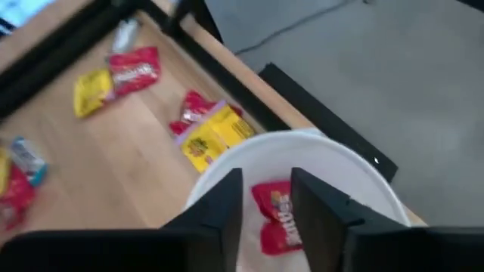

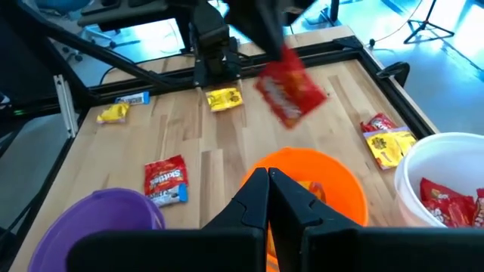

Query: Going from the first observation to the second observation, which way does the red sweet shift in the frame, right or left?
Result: Right
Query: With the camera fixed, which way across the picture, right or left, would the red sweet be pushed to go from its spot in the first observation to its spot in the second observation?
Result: Right
